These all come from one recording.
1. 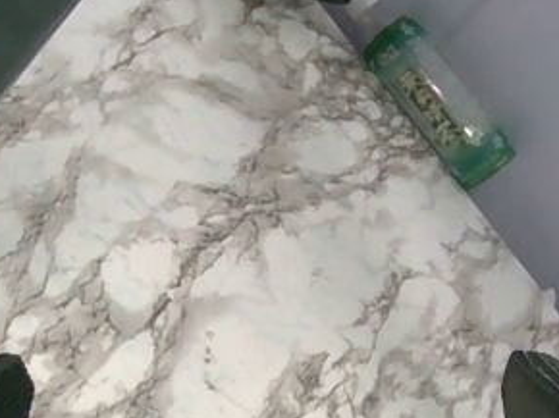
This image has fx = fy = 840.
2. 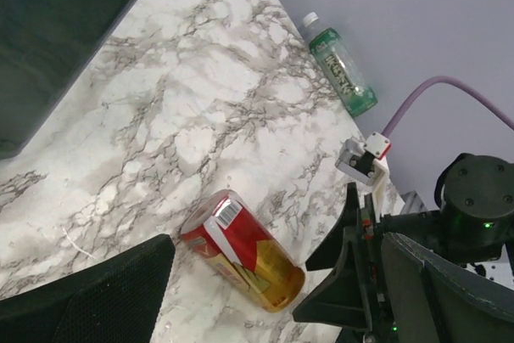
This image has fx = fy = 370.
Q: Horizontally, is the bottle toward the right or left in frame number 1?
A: Right.
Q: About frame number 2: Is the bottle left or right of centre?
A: Right.
